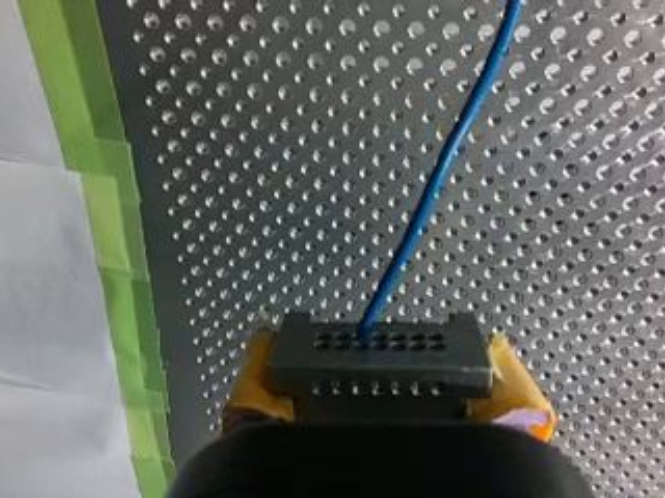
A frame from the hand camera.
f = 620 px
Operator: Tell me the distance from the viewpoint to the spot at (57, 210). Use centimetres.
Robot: That's 48.3 centimetres.
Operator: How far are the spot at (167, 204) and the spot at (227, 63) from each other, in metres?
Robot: Estimated: 0.117 metres.
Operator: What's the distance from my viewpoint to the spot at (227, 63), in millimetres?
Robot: Around 396 millimetres.
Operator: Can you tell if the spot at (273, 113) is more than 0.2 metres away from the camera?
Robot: Yes.
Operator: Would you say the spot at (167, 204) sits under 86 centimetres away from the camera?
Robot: Yes.
